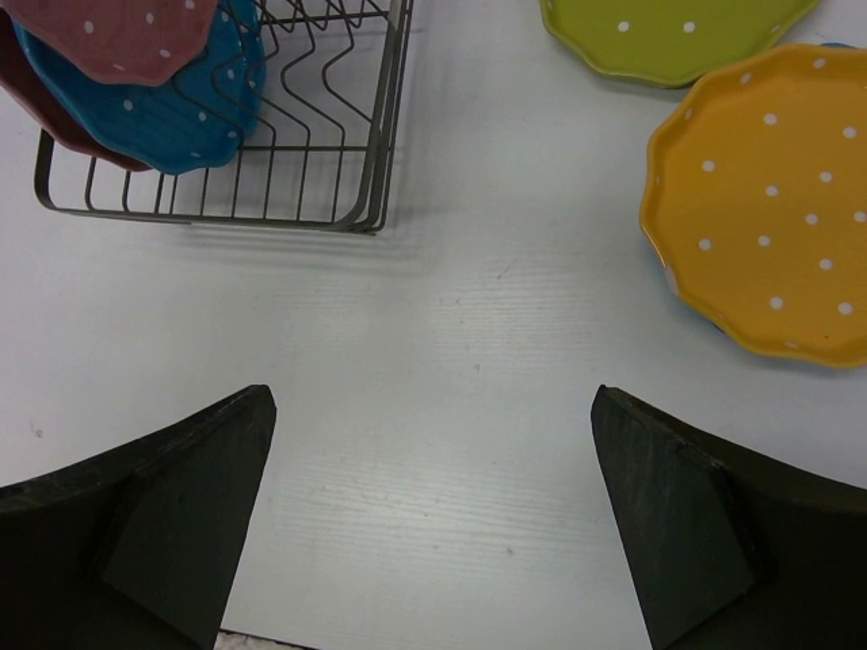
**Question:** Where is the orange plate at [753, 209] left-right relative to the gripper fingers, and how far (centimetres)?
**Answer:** right by 20 centimetres

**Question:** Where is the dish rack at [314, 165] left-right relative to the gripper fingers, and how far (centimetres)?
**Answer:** left by 9 centimetres

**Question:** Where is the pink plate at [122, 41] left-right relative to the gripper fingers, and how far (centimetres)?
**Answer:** left by 19 centimetres

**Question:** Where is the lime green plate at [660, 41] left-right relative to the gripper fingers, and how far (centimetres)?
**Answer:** right by 16 centimetres

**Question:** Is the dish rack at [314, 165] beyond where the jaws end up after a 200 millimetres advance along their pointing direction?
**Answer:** yes

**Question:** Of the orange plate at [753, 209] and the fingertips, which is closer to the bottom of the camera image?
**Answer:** the fingertips

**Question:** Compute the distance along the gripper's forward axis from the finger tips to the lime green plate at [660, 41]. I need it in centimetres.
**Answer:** about 31 centimetres

